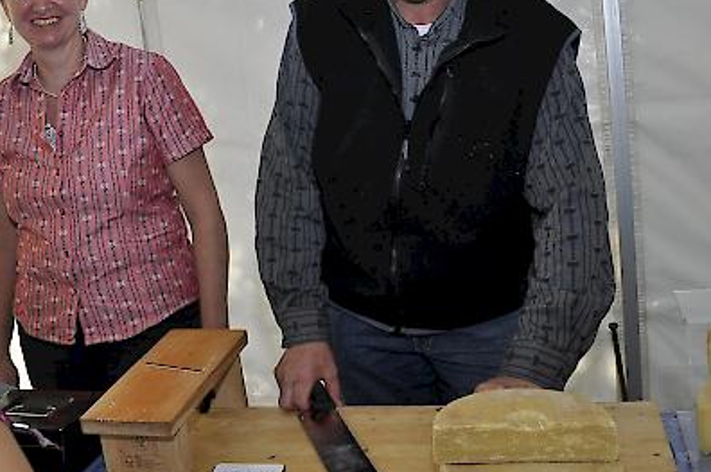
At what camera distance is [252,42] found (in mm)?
3238

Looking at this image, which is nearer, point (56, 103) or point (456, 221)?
point (456, 221)

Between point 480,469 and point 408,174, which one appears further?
point 408,174

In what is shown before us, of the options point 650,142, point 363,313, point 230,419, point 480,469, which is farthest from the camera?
point 650,142

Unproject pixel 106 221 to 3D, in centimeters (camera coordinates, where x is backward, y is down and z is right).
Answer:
(-217, -3, -60)

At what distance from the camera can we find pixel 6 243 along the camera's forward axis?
242 centimetres

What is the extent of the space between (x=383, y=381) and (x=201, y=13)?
1.76 metres

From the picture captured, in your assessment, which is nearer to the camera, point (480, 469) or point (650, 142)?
point (480, 469)

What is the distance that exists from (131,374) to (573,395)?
0.74 meters

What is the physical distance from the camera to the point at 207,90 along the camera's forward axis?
3.32 meters

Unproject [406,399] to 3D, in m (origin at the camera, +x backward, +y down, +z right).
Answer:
(-2.06, 0.36, 0.11)

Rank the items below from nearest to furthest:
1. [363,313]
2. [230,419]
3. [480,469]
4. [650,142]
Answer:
1. [480,469]
2. [230,419]
3. [363,313]
4. [650,142]

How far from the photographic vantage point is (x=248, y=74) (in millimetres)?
3271

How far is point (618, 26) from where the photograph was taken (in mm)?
2940

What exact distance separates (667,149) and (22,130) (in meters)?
2.03

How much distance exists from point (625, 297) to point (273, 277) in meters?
1.51

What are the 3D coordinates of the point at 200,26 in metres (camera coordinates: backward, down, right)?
(-3.25, -0.77, -0.57)

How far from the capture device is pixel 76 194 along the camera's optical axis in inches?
84.2

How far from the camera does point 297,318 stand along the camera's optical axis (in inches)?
76.1

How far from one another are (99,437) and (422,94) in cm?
89

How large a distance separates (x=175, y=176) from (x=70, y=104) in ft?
1.02

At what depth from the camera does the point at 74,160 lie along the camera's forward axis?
2.14 metres

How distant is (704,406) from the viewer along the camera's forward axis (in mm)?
1445
